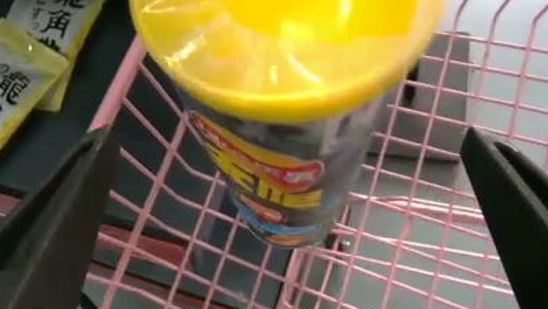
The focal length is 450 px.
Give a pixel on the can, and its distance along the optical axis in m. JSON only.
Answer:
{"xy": [289, 60], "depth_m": 0.093}

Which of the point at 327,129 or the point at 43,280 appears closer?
the point at 43,280

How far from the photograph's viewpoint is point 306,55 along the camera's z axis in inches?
3.64

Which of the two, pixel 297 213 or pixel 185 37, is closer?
pixel 185 37

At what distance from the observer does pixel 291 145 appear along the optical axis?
11.1cm

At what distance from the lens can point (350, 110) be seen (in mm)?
98

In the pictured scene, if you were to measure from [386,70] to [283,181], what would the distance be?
0.057m

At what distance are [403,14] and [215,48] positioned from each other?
0.039 metres

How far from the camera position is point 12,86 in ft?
1.560

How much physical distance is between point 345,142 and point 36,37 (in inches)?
19.76

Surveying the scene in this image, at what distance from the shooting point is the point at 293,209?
17.3 cm

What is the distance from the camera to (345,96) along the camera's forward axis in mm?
91

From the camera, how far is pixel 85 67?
1.629 ft

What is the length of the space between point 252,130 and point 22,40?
0.508 meters

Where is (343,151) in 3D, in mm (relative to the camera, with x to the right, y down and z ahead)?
(19, -1, 125)

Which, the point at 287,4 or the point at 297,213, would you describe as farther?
the point at 297,213

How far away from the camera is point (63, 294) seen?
0.086 meters

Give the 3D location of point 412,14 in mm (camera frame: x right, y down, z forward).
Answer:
(28, -28, 93)
